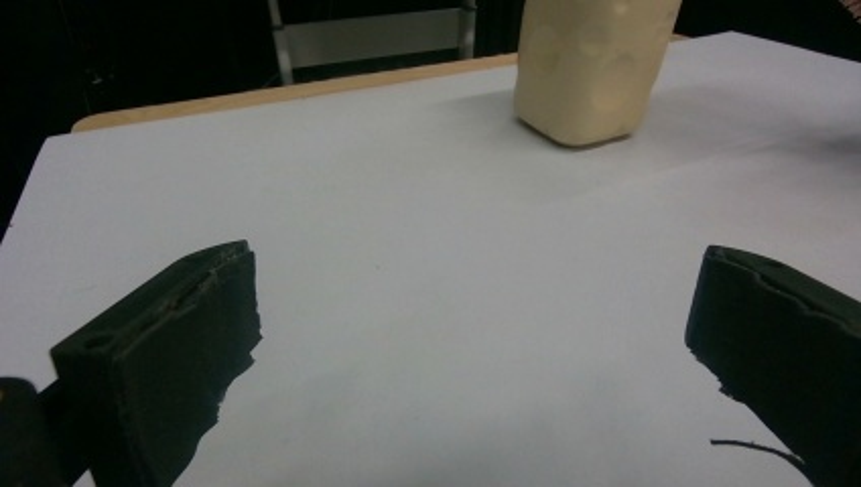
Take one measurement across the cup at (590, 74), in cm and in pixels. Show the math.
Actual span ≈ 9.7 cm
Edge pixels: (518, 74), (656, 74)
Span in the image = 656 - 518 = 138 px
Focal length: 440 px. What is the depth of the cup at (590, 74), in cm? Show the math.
Distance = focal length · actual span / span in the image = 440 · 9.7 / 138 = 30.9 cm
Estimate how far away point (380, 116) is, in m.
0.374
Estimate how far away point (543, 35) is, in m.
0.305
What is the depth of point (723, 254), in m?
0.081
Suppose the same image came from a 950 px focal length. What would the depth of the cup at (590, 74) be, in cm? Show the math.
Distance = focal length · actual span / span in the image = 950 · 9.7 / 138 = 66.8 cm
